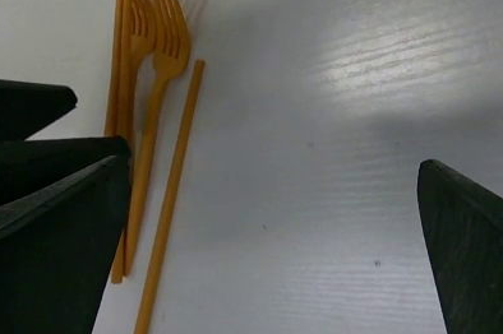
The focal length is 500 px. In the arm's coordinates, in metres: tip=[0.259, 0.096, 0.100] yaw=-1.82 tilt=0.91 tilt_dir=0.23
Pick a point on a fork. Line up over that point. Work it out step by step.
Fork: at (172, 46)
Where the gripper would land: (376, 134)
Gap right in the image ≈ -0.113 m
Gap up in the image ≈ 0.040 m
Image right, in the arm's axes = (cos(yaw), sin(yaw)) = (cos(-1.82), sin(-1.82)) = (-0.247, -0.969)
Image up, in the arm's axes = (-sin(yaw), cos(yaw)) = (0.969, -0.247)
Move = gap right · image right + gap up · image up = -0.113 · (-0.247, -0.969) + 0.040 · (0.969, -0.247) = (0.067, 0.100) m
Target = tip + move = (0.259, 0.096) + (0.067, 0.100) = (0.326, 0.196) m
Length of the move = √(0.067² + 0.100²) = 0.120 m
Lined up already (within 0.02 m)? 0.120 ≥ 0.02, so no
